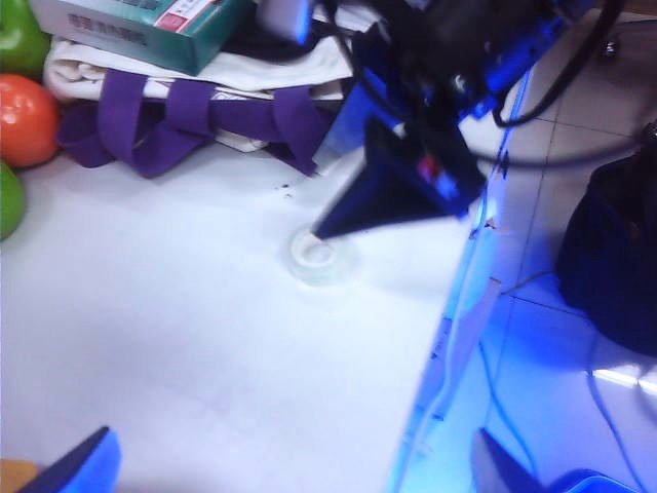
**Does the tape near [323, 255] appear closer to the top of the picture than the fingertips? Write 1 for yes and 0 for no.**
1

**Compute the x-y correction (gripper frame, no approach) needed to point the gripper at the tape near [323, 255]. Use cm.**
left by 0.3 cm; down by 9.6 cm

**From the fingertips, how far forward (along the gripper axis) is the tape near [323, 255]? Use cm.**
24.0 cm

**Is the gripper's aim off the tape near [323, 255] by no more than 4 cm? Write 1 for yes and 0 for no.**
0

